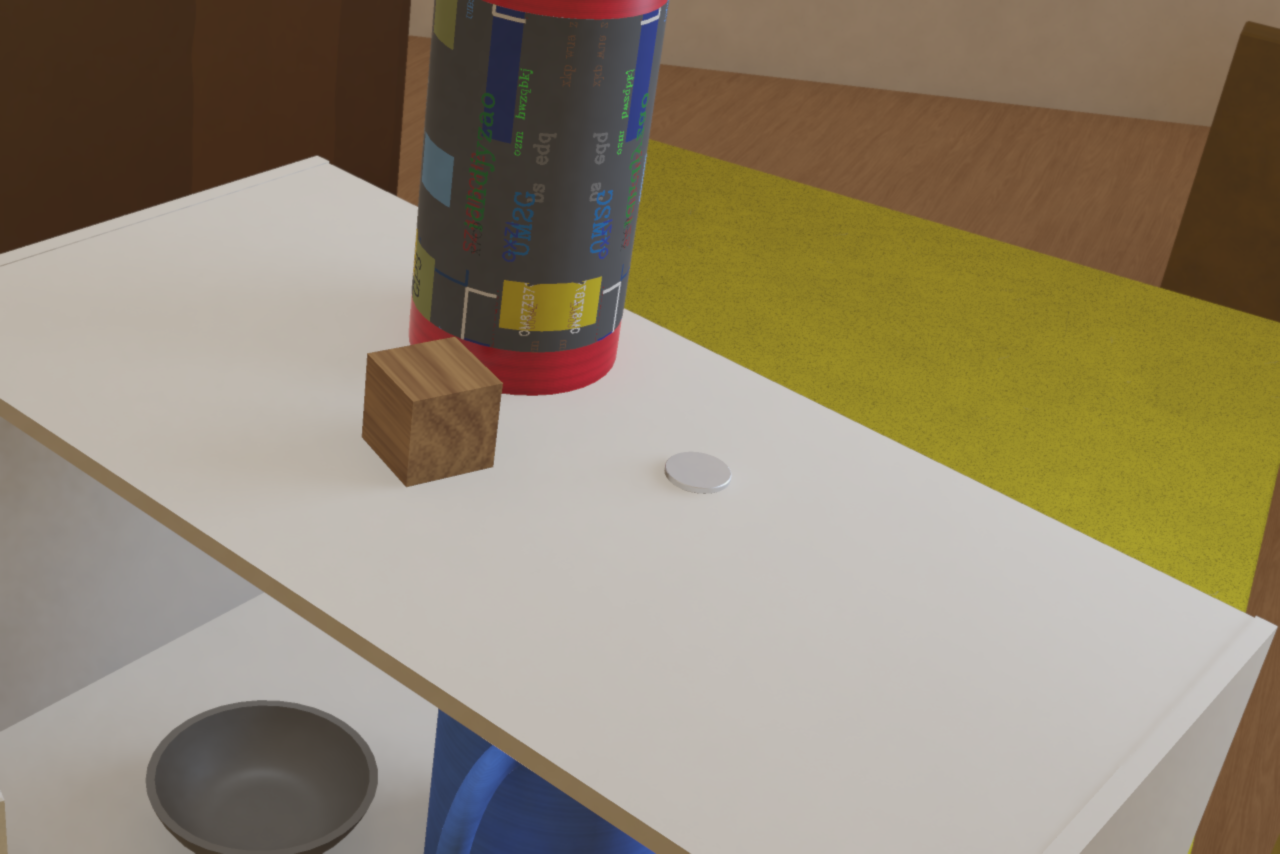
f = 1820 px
Euclidean distance the coin located at x=697, y=472 to the block located at x=431, y=411 ... 8.0 centimetres
the bowl located at x=261, y=779-the coin located at x=697, y=472 closer to camera ... The coin
more distant of the spot at pixel x=757, y=472 / the spot at pixel x=50, y=230 ... The spot at pixel x=50, y=230
the block located at x=431, y=411 depth estimate ... 48.4 centimetres
range to the spot at pixel x=1162, y=108 ... 401.3 centimetres
distance the spot at pixel x=1162, y=108 to the bowl located at x=261, y=779 ... 369.7 centimetres
d(the spot at pixel x=757, y=472, the spot at pixel x=605, y=10) ... 13.7 centimetres
